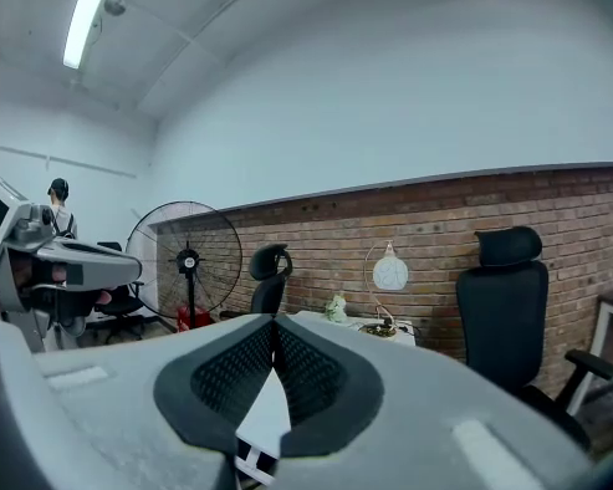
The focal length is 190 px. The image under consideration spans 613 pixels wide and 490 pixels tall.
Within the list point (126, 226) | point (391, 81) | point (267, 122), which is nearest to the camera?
point (391, 81)

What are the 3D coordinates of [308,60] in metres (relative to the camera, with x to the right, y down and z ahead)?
(0.063, -1.244, 0.940)

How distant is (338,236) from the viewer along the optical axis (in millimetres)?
1081

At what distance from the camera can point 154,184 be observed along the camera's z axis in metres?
1.95

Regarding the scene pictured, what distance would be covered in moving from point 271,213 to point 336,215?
1.522ft

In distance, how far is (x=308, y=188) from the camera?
1.00 metres

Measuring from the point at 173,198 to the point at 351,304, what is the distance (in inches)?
77.40

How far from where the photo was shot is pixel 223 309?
1.51 meters

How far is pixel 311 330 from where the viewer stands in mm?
97

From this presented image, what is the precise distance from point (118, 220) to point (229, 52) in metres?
2.48

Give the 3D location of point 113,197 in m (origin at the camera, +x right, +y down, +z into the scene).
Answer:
(-2.491, -0.568, 1.647)

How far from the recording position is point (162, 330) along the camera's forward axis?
194.5cm

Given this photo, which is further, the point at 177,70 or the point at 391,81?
the point at 177,70

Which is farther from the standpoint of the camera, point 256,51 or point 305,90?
point 256,51

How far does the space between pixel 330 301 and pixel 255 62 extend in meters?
1.96

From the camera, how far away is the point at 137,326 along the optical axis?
182.8cm

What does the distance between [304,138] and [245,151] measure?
18.66 inches

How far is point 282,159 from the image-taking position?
1.06m

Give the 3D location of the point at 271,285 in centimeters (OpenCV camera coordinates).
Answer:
(-14.4, 17.2, 78.2)

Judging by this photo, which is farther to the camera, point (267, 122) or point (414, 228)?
point (267, 122)

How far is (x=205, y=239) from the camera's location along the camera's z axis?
156.9 centimetres

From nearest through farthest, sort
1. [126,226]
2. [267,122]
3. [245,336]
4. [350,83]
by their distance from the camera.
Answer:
[245,336] → [350,83] → [267,122] → [126,226]

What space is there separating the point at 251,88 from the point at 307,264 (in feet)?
4.67
